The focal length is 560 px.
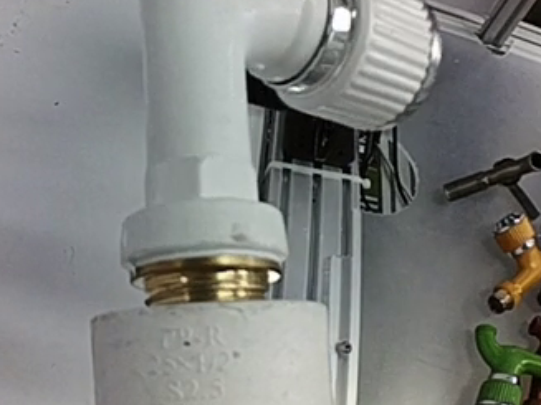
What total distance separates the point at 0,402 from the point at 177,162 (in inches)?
14.90

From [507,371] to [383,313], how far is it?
123mm

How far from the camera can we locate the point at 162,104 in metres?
0.09

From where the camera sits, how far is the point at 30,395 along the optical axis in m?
0.38

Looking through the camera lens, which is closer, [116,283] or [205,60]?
[205,60]

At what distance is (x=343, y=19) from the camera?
114 millimetres

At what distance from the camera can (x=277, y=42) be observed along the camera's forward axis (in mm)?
107

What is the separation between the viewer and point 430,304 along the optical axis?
498 mm

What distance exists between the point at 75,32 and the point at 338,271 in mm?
371

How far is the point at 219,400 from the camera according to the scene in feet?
0.22

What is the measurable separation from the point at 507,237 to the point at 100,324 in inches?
20.47

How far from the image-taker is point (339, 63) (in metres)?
0.12

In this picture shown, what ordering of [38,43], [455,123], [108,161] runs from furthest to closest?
1. [455,123]
2. [38,43]
3. [108,161]

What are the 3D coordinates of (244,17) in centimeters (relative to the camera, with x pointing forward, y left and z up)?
(10.0, 0.5, 3.4)

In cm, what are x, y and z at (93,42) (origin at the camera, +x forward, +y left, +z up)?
(56.3, 18.8, 17.0)

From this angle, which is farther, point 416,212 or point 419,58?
point 416,212

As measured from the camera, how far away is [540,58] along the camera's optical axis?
738 mm
